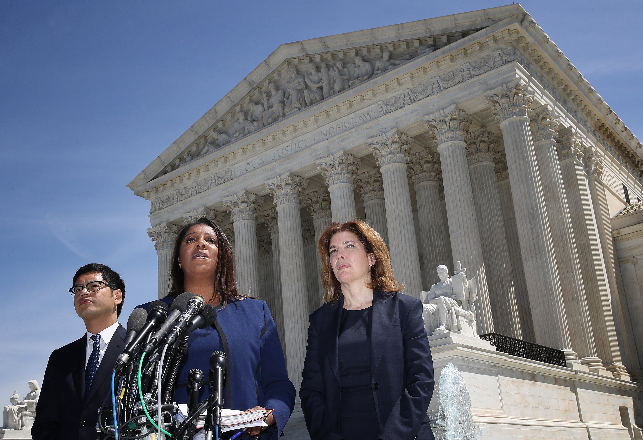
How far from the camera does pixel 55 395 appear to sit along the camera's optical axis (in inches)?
206

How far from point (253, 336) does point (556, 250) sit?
741 inches

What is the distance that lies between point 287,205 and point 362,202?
6.31 m

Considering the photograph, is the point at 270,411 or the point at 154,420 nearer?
the point at 154,420

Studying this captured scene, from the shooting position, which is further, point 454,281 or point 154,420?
point 454,281

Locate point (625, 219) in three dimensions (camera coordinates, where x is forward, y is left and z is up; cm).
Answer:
(2631, -1358, 3)

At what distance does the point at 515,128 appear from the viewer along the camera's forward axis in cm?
2123

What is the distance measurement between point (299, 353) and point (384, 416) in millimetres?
21278

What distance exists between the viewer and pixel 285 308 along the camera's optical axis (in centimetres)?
2622

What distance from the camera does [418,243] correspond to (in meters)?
30.8

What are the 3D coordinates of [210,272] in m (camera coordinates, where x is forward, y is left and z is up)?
(4.78, 0.90, -0.43)

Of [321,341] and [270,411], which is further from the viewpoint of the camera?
[321,341]

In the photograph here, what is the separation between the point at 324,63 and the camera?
27.8 m

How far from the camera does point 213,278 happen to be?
4828 millimetres

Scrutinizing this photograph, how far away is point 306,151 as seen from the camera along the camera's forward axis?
2717 cm

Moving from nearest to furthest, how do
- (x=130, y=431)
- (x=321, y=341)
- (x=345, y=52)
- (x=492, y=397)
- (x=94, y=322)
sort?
(x=130, y=431)
(x=321, y=341)
(x=94, y=322)
(x=492, y=397)
(x=345, y=52)

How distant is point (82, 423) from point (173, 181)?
28.4 m

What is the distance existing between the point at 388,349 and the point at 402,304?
0.41 meters

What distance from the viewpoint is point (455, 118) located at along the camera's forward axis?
22.8 metres

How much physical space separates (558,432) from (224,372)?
15.8 meters

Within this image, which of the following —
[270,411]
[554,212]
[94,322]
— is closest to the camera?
[270,411]

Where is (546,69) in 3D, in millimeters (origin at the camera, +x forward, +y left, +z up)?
(23875, -9134, 6090)

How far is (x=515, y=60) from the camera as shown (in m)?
21.5
